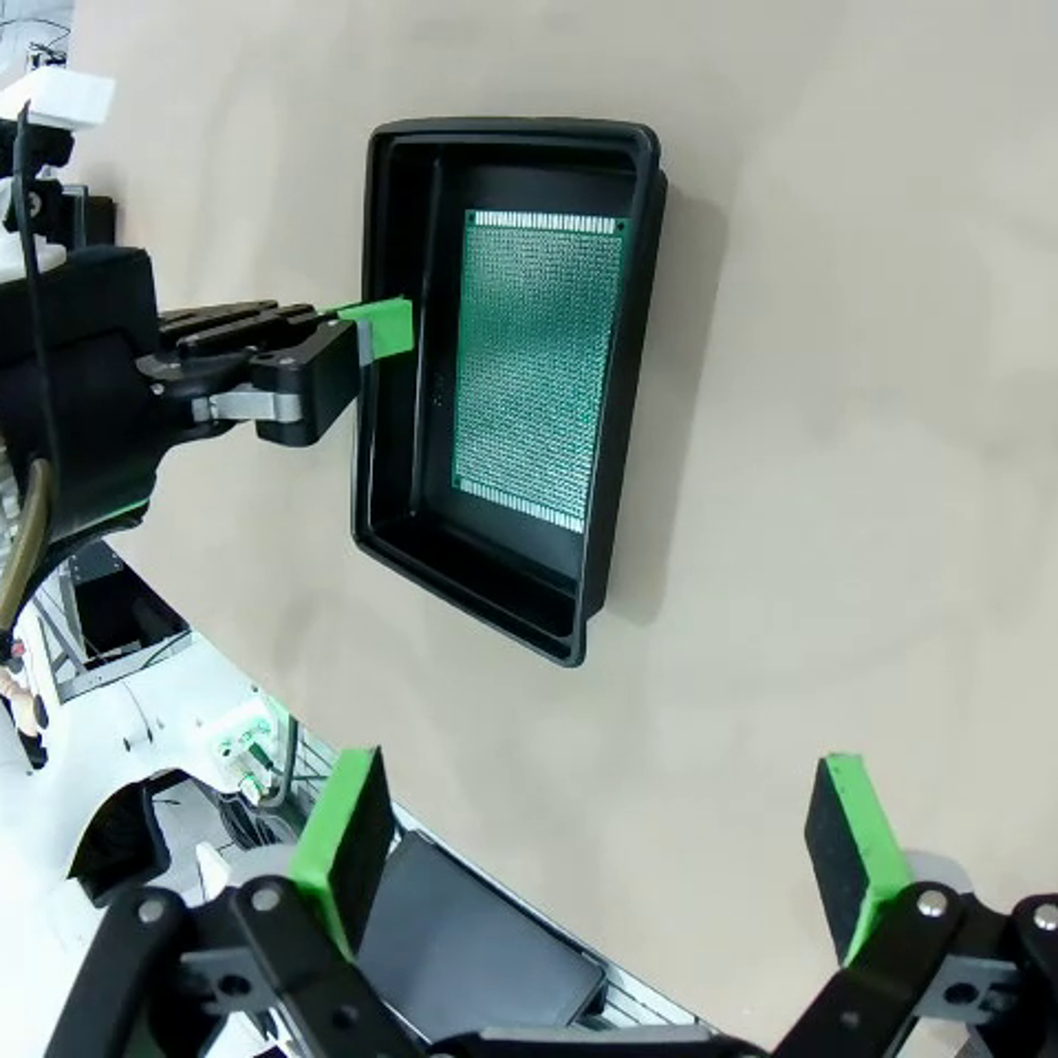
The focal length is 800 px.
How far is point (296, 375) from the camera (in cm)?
22.8
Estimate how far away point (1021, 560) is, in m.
0.210
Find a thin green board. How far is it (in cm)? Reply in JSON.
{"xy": [541, 274], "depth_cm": 28.4}
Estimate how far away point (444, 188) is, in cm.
30.1
